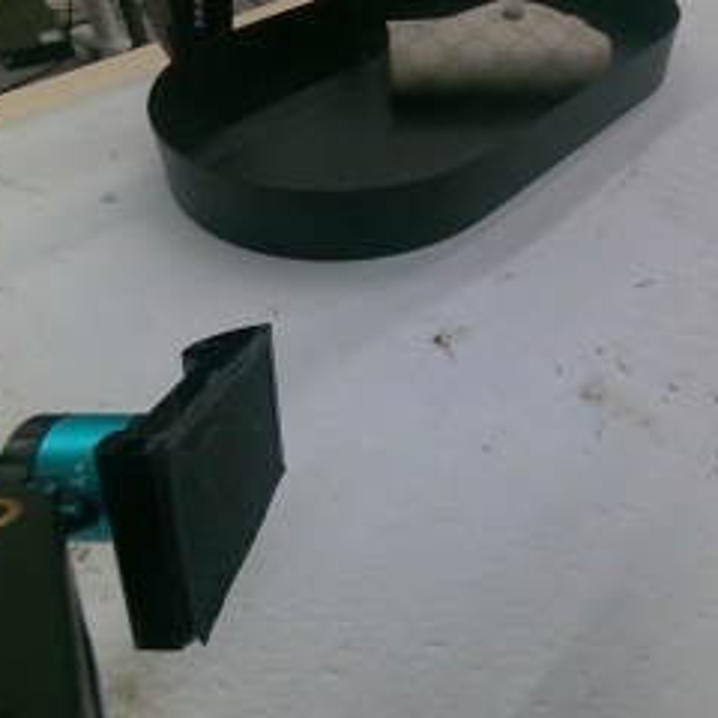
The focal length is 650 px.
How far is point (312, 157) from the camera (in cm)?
28.8
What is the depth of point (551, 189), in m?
0.277
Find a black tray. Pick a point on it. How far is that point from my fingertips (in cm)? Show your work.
Where the fingertips would meet: at (501, 402), depth ≈ 11.4 cm
Black tray: at (324, 172), depth ≈ 28.0 cm
Ahead = object depth − fingertip depth = 28.0 − 11.4 = 16.6 cm
Right of the fingertips ≈ -6.2 cm
Down from the fingertips ≈ -8.8 cm
Straight-line distance = √(ahead² + right² + down²) = √(16.6² + (-6.2)² + (-8.8)²) = 19.8 cm
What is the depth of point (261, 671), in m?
0.142
